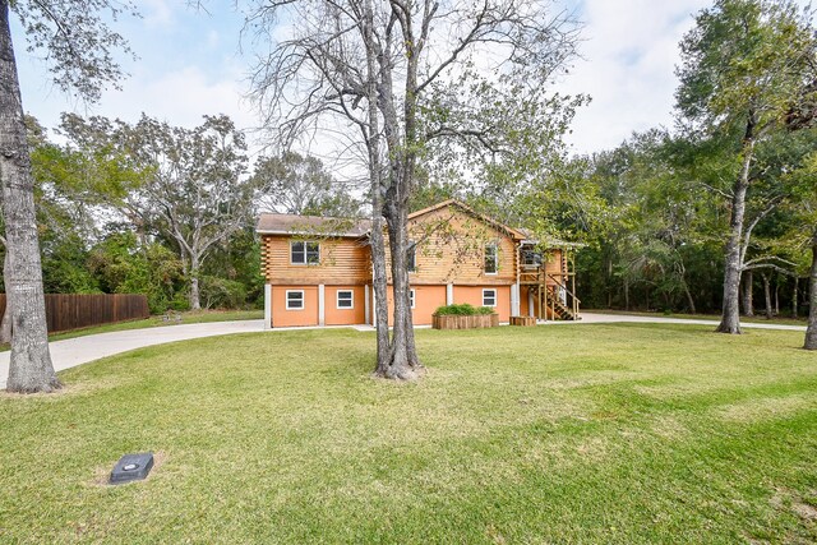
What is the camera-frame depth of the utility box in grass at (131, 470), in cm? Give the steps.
Opposite edges: (110, 471), (154, 463)
Physical span across the line of sight ≈ 38.0 cm
Span in pixels = √((154 - 110)² + (471 - 463)²) = 45 px
Focal length ≈ 370 px
Depth = focal length · physical span / span in pixels = 370 · 38.0 / 45 = 312.4 cm
